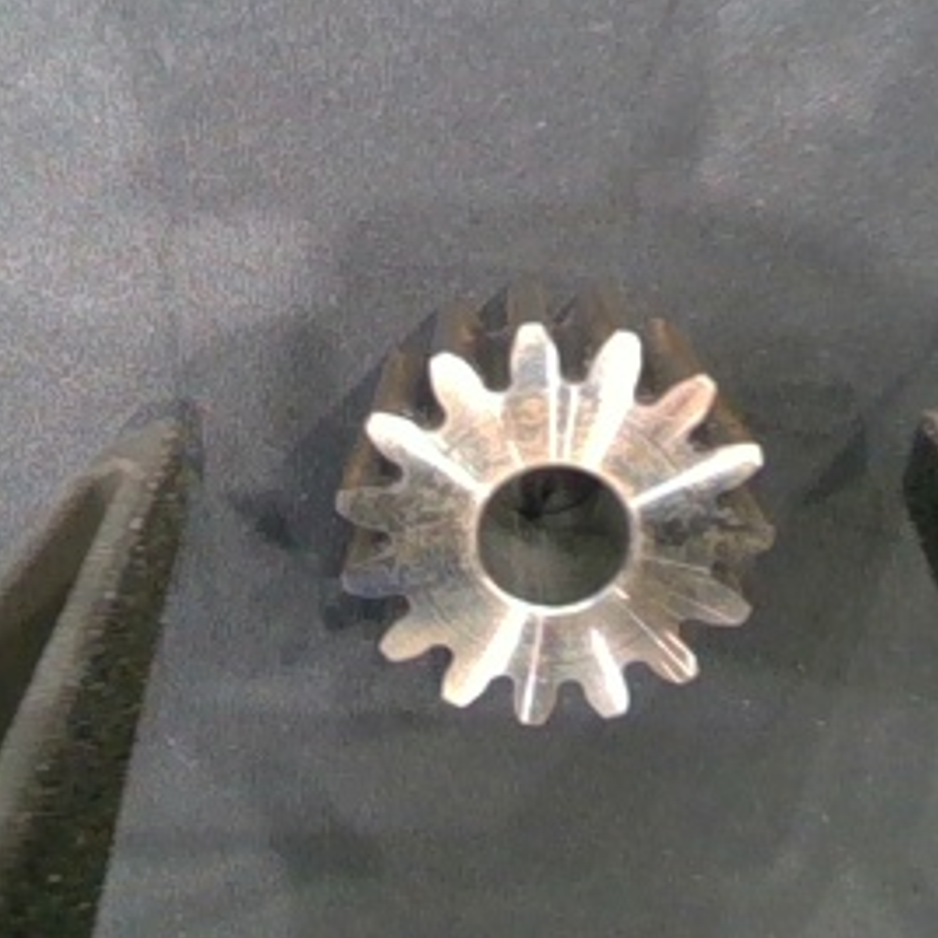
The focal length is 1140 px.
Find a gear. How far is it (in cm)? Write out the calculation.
Location: (621, 554)
Edges: (388, 538), (745, 493)
Apparent size = sqrt((745 - 388)^2 + (538 - 493)^2) = 360 px
Real size: about 3.4 cm
Distance from the camera = focal length * real size / apparent size = 1140 * 3.4 / 360 = 10.8 cm
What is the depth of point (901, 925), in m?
0.161
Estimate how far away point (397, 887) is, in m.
0.160
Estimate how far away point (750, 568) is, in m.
0.138
